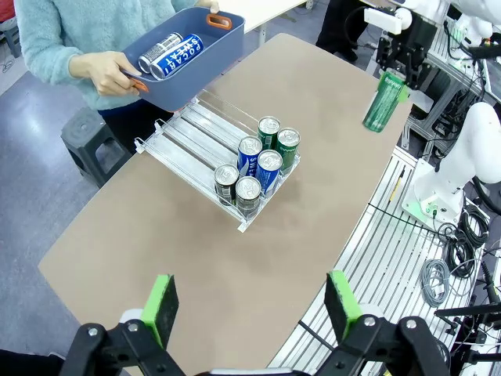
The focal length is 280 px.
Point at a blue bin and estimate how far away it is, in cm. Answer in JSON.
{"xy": [183, 90], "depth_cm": 56.6}
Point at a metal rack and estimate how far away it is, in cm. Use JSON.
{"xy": [199, 140], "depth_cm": 76.0}
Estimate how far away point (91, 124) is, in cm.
135.0
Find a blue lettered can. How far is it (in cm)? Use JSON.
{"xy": [270, 158], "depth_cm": 58.6}
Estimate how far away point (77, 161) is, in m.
1.487
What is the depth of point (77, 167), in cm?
159.9
